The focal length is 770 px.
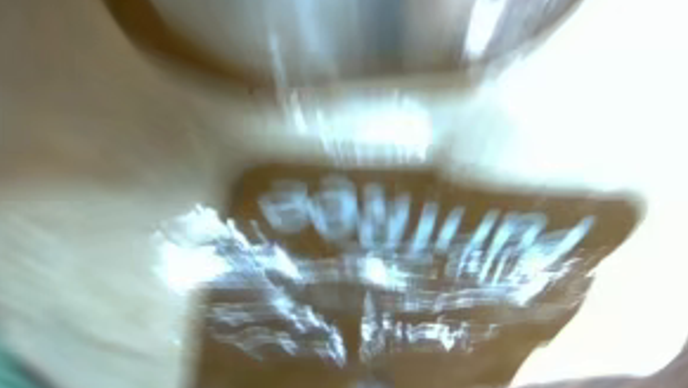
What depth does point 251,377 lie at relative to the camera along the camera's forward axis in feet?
0.48

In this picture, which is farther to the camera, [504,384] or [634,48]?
[504,384]

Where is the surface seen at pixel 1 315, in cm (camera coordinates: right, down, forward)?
(-5.8, 2.0, 13.4)

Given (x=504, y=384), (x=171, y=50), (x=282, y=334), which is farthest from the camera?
(x=504, y=384)

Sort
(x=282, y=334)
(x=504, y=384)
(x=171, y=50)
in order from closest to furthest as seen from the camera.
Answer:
(x=171, y=50) < (x=282, y=334) < (x=504, y=384)

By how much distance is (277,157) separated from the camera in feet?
0.43

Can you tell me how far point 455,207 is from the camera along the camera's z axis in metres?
0.14

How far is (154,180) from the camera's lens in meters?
0.13

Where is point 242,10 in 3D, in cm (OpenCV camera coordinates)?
(-1.6, -2.9, 12.2)

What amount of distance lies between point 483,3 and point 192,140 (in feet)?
0.18

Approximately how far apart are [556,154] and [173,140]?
7.0 centimetres

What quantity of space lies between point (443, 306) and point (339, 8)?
2.41 inches

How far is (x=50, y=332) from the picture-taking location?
0.14 meters

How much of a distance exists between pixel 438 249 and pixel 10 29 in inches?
3.15

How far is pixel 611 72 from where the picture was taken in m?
0.14

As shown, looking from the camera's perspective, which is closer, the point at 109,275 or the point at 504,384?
the point at 109,275

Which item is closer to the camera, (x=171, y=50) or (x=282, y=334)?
(x=171, y=50)

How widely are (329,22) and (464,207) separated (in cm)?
4.2

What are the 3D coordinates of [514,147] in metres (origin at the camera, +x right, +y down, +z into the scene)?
(0.032, -0.009, 0.140)

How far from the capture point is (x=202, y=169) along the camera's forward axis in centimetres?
12.9

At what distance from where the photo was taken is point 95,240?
132mm

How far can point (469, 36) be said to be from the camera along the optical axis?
0.434 feet
